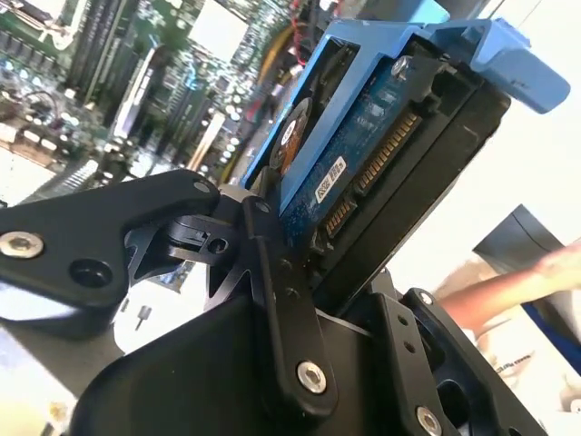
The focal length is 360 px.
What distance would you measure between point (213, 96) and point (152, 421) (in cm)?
37.5

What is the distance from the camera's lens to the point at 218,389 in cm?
6.2

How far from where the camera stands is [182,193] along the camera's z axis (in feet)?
0.323

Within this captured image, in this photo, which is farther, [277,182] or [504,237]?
[504,237]

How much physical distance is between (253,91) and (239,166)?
84 mm

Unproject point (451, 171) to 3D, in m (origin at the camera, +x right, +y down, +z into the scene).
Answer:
(0.040, -0.011, 0.088)

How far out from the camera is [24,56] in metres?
0.356

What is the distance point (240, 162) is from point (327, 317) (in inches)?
13.40

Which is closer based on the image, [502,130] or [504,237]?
[502,130]

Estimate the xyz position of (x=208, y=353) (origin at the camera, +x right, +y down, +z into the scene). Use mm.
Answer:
(-15, 26, 67)

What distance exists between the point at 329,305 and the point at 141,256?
0.054 meters

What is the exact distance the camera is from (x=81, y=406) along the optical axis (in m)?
0.052

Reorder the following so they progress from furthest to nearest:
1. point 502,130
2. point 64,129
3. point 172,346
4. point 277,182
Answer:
1. point 502,130
2. point 64,129
3. point 277,182
4. point 172,346

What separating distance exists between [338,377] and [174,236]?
0.187ft

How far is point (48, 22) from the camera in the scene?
0.344 meters

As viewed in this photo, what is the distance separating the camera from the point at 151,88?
14.90 inches

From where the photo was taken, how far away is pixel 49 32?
0.348m

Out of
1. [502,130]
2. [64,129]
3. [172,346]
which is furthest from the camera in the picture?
[502,130]

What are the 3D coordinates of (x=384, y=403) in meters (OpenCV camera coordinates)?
(0.019, 0.038, 0.073)

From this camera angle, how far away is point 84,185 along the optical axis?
0.365 metres

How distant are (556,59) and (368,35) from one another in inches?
16.09

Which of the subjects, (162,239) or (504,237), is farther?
(504,237)

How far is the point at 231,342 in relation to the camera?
0.236 feet
